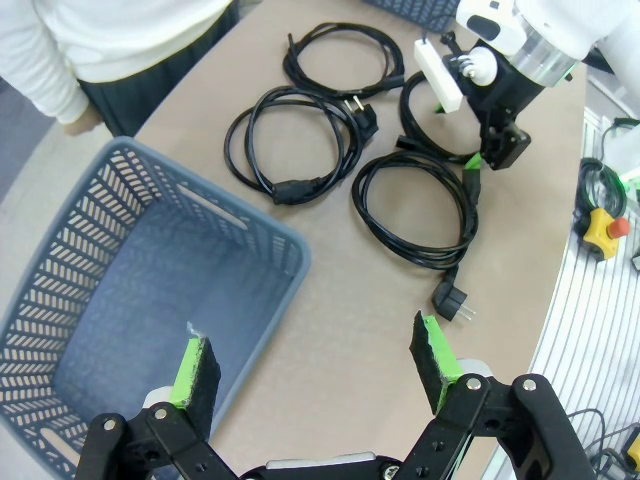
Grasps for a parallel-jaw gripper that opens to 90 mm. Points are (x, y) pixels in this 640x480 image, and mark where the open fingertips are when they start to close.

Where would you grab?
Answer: [[316, 136], [322, 92]]

